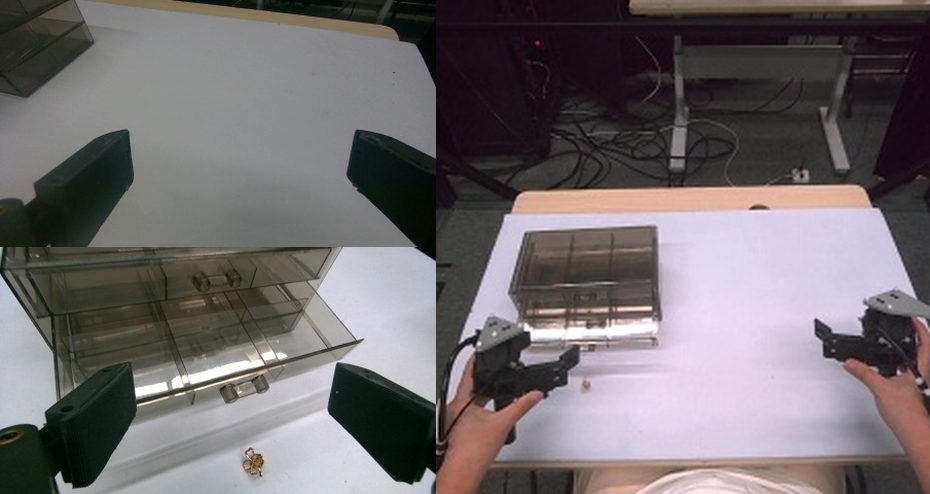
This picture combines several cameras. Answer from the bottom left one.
Measured across, the small gold flower-shaped trinket near (x=253, y=461) comes to 0.6 in.
The camera sees the small gold flower-shaped trinket near (x=253, y=461) at a depth of 6.7 in.
